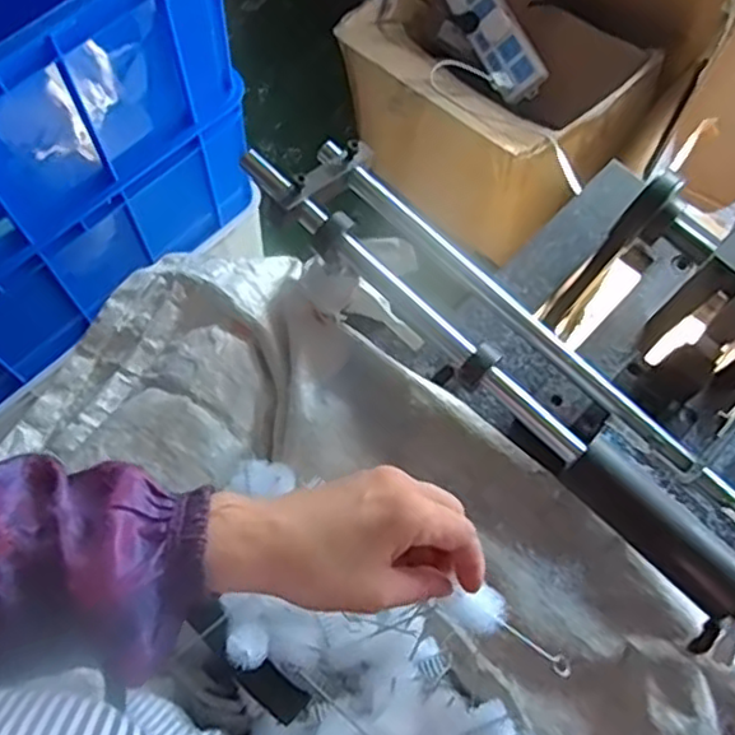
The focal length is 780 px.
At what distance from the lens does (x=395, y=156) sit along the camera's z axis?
4.125 ft

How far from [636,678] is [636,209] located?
32.5cm

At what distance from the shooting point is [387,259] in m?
0.583

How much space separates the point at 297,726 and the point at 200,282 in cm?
35.1

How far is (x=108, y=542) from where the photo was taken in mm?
351

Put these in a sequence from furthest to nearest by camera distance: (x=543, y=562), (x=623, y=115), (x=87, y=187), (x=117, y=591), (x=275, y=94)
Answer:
(x=275, y=94) > (x=623, y=115) > (x=87, y=187) > (x=543, y=562) > (x=117, y=591)

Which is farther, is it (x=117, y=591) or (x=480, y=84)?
(x=480, y=84)

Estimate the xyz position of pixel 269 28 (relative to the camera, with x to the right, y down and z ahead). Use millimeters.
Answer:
(-202, -699, 1557)

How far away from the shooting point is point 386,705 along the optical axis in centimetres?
49.8

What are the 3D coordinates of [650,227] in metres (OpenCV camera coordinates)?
(0.205, -0.102, 0.562)

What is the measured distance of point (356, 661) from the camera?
0.540 meters

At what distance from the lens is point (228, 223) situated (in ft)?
3.650

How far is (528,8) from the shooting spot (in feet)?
4.121

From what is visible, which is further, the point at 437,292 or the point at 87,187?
the point at 87,187

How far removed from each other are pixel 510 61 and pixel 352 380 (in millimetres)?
879

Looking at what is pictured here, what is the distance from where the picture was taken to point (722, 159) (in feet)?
3.969

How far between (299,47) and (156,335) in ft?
3.460

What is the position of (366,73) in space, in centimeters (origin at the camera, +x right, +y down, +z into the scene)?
(-0.2, -48.7, 125.7)

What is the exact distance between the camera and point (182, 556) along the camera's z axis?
1.185 ft

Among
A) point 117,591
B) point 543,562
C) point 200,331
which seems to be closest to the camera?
point 117,591

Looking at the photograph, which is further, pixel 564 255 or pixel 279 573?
pixel 564 255

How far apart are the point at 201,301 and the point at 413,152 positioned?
685 millimetres

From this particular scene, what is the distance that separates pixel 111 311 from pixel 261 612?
0.298m
